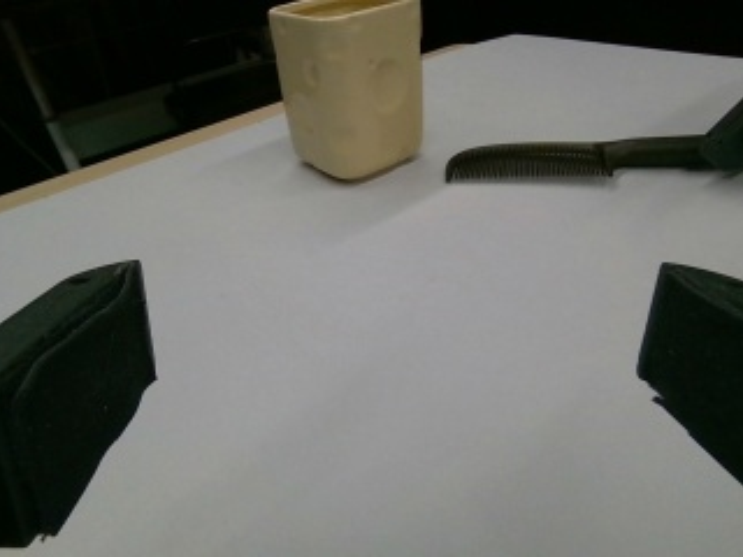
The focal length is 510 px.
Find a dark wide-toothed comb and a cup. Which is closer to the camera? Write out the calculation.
Dark wide-toothed comb: at (511, 161), depth: about 34.6 cm
Cup: at (347, 40), depth: about 30.2 cm
Comparison: 30.2 < 34.6
Closer: cup
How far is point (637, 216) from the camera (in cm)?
29.7
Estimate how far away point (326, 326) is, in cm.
24.7
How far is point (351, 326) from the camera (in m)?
0.245
